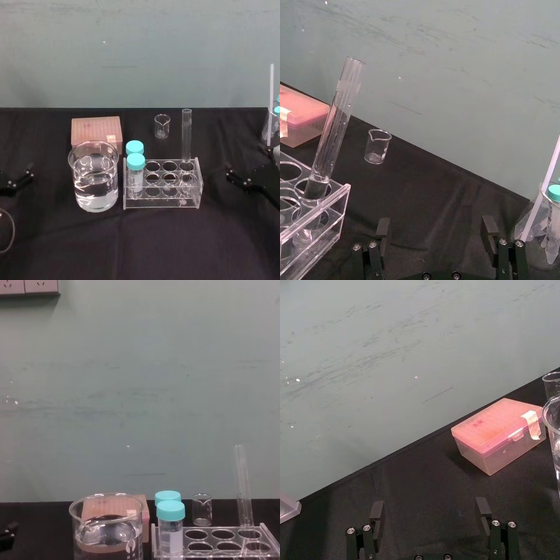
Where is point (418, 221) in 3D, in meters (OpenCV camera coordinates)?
(-0.003, 0.111, 0.312)

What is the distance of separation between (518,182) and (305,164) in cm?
63.2

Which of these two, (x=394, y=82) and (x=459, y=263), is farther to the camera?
(x=394, y=82)

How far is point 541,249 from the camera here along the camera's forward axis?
299mm

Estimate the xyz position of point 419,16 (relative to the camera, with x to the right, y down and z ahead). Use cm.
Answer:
(-0.1, -36.4, 68.0)

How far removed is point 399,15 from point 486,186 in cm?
56.8

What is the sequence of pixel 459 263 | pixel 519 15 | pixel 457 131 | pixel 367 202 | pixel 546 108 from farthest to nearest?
pixel 457 131
pixel 546 108
pixel 519 15
pixel 367 202
pixel 459 263

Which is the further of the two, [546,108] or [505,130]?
[505,130]

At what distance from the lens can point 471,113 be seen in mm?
716

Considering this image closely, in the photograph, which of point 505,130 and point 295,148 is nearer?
point 295,148

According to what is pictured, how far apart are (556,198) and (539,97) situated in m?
0.45

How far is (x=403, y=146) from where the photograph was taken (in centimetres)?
48.2

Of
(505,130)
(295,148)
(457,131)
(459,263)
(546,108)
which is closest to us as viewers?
(459,263)

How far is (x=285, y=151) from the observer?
35.1 cm

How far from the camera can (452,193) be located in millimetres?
391

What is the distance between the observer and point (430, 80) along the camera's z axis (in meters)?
0.73

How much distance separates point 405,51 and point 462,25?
0.615ft

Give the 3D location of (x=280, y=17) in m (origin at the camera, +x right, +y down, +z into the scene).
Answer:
(-0.510, -0.446, 0.845)

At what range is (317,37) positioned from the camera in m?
0.82

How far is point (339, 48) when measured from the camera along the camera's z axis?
804 millimetres

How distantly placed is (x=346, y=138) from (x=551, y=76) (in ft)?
1.80

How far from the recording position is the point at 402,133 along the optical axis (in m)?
0.83

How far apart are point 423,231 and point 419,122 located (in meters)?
0.52
